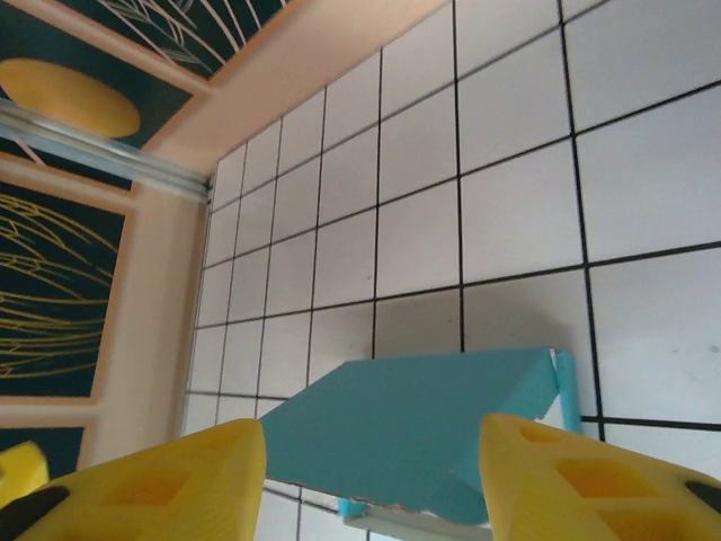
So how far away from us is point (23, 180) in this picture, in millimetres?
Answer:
678
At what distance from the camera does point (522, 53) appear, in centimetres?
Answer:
37.3
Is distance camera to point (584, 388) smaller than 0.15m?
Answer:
No
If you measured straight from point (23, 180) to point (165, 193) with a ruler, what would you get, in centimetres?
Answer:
21.4
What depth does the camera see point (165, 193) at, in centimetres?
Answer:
82.6
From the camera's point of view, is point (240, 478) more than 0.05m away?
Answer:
Yes
